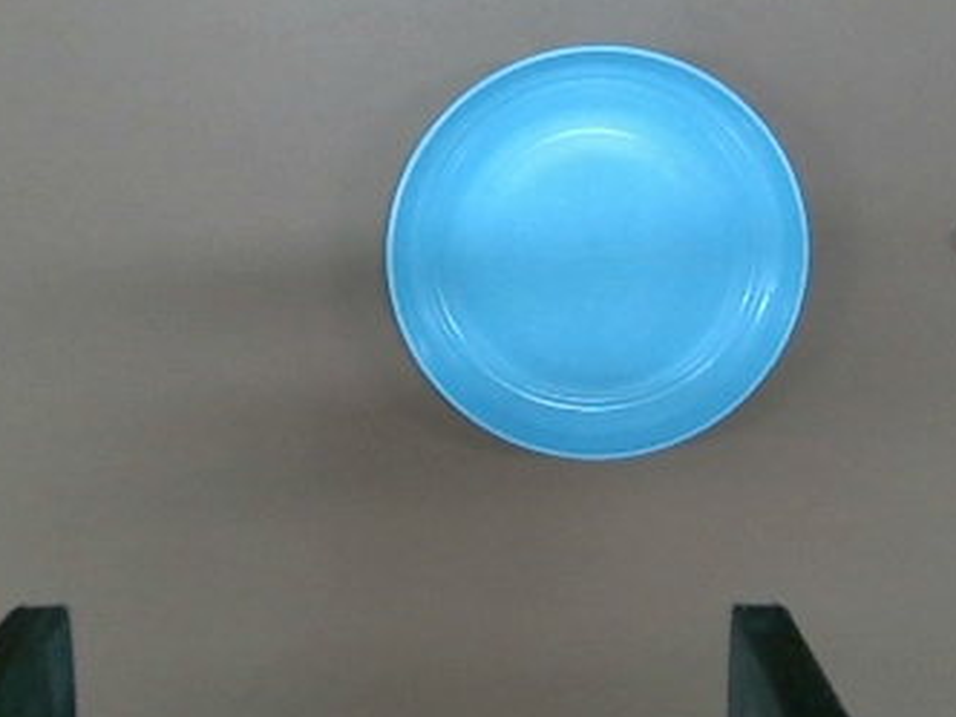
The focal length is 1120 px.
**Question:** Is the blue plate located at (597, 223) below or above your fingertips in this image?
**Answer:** Above

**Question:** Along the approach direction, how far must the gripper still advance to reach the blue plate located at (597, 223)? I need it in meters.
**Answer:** About 0.382 meters

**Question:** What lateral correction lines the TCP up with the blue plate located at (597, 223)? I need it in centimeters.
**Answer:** Right: 6.9 centimeters

